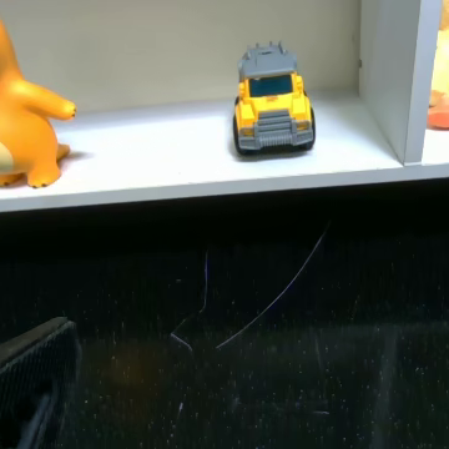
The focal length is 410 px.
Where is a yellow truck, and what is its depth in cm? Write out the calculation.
Position in the image: (275, 114)
Opposite edges: (236, 101), (305, 95)
Span in pixels = √((305 - 236)² + (101 - 95)²) = 69 px
Actual span ≈ 5.3 cm
Depth = focal length × actual span / span in pixels = 410 × 5.3 / 69 = 31.5 cm
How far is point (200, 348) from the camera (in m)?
0.29
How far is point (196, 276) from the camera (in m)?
0.36
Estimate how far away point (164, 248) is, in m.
0.40
